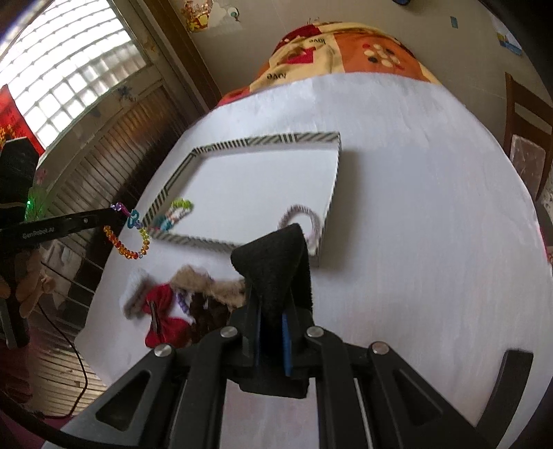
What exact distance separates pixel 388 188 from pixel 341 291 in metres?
0.165

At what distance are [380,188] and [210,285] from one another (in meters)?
0.259

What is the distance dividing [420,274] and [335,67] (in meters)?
0.503

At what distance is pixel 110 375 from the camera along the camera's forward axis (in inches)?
9.26

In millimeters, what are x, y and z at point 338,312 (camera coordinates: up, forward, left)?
(-79, 202, -75)

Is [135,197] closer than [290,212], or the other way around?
[290,212]

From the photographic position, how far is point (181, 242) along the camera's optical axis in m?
0.320

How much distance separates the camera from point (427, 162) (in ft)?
0.848

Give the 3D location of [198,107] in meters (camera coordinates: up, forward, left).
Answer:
(0.552, 0.754, 0.293)

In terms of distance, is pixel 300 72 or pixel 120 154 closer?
pixel 300 72

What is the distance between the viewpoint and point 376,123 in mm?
335

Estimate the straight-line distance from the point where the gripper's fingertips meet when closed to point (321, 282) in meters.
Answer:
0.115

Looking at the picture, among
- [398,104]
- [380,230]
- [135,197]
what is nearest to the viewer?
[380,230]

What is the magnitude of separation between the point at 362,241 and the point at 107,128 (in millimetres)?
683

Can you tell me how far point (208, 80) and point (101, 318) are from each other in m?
0.938

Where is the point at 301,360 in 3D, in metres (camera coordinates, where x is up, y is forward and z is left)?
(-0.046, 0.067, -0.013)

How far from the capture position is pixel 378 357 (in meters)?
0.058

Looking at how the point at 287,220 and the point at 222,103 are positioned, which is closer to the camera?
the point at 287,220

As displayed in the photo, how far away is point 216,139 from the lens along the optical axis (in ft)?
1.614

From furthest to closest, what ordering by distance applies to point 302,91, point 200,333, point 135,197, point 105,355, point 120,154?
point 135,197, point 120,154, point 302,91, point 105,355, point 200,333

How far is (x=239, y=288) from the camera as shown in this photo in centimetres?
20.8

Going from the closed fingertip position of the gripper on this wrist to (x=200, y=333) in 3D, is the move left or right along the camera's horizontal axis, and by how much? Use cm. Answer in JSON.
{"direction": "left", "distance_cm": 7.6}

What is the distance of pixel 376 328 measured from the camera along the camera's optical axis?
0.588 feet

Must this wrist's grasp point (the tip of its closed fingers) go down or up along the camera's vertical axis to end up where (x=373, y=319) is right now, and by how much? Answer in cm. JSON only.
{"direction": "down", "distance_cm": 4.9}

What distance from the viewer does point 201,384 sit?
5.1 centimetres

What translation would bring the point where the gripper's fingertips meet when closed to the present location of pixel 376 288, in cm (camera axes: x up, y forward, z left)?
(-1.9, 7.2, -11.6)

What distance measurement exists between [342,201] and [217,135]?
38.2cm
